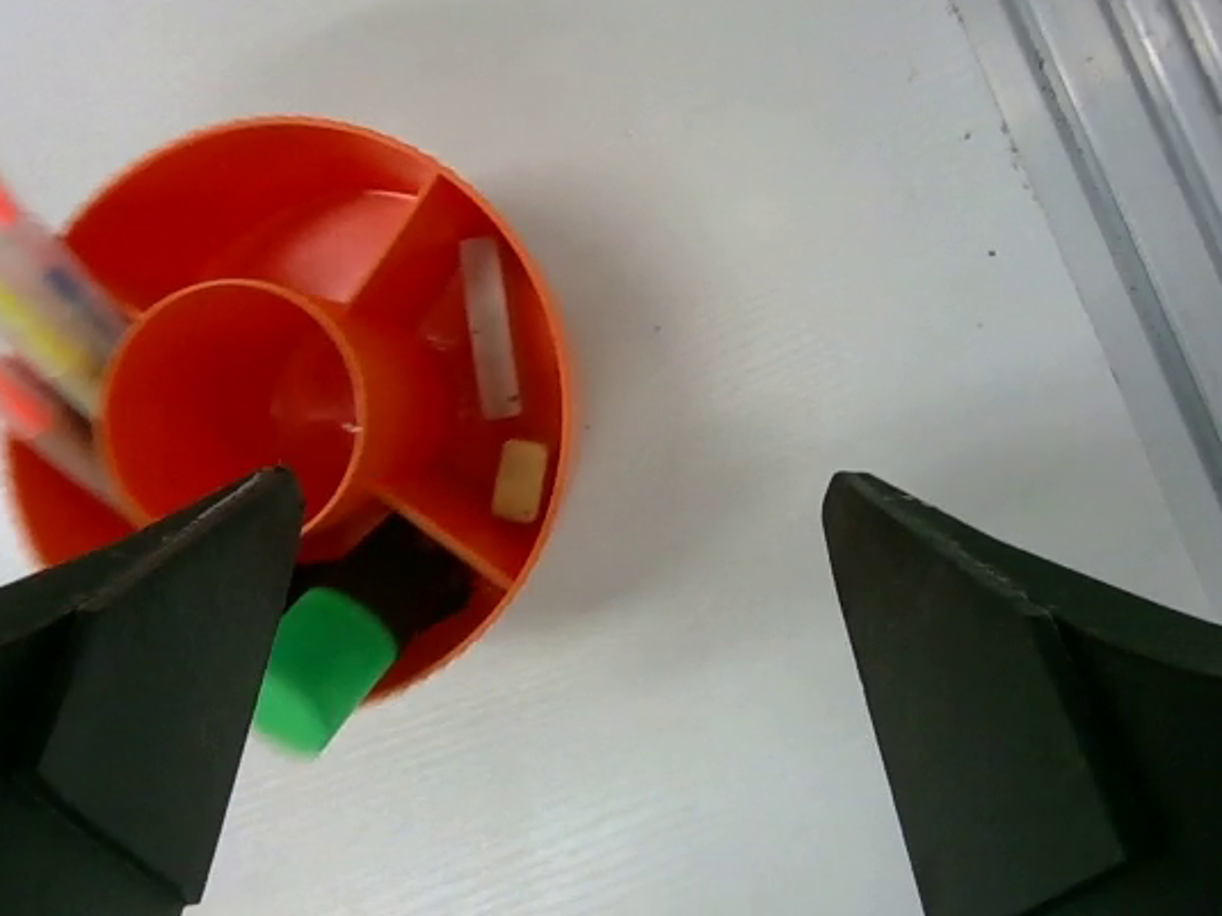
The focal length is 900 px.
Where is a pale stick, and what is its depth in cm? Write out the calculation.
Location: (489, 327)
Opposite edges: (476, 238), (501, 416)
Apparent span = √((501 - 476)² + (416 - 238)²) = 180 px
Actual span ≈ 5.2 cm
Depth = focal length × actual span / apparent span = 900 × 5.2 / 180 = 26.0 cm
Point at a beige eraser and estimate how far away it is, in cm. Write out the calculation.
Location: (519, 478)
Opposite edges: (512, 522), (527, 441)
Apparent span = √((527 - 512)² + (522 - 441)²) = 82 px
Actual span ≈ 2.2 cm
Depth = focal length × actual span / apparent span = 900 × 2.2 / 82 = 24.1 cm
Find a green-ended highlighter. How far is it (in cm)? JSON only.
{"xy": [325, 665], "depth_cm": 19.6}
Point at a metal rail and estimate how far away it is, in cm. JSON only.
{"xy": [1113, 163], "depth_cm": 30.4}
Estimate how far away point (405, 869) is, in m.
0.307
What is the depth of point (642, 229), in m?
0.305
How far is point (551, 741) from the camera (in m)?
0.303
